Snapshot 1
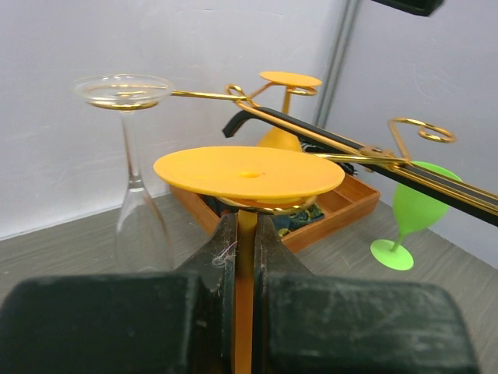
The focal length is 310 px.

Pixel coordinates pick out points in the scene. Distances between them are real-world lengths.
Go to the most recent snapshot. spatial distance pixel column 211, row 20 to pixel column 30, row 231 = 45.6cm.
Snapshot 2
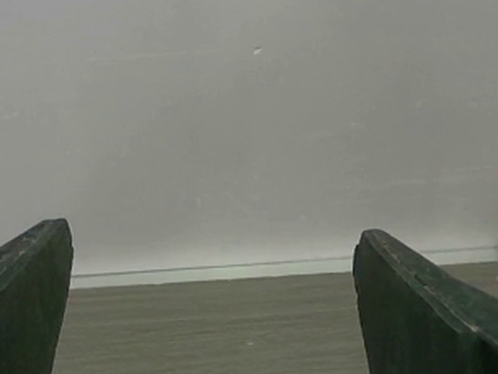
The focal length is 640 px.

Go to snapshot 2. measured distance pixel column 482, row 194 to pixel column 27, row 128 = 40.7cm.
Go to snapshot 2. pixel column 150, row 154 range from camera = 52.9cm.
